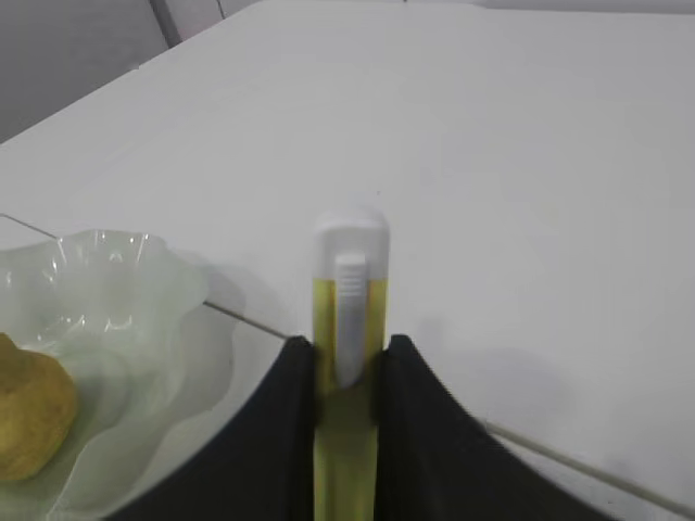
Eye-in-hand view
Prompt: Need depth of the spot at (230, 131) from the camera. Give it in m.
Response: Seen from the camera, the spot at (230, 131) lies at a depth of 0.584 meters.

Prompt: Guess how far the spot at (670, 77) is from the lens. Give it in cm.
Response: The camera is separated from the spot at (670, 77) by 50.0 centimeters.

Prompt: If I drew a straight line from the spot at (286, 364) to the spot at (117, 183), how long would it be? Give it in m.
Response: The real-world distance between the spot at (286, 364) and the spot at (117, 183) is approximately 0.499 meters.

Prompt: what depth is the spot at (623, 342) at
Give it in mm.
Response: From the viewpoint of this photo, the spot at (623, 342) is 292 millimeters away.

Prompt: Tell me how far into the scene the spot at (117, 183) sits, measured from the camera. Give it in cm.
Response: The camera is separated from the spot at (117, 183) by 54.2 centimeters.

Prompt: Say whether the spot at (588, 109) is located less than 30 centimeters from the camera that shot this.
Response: no

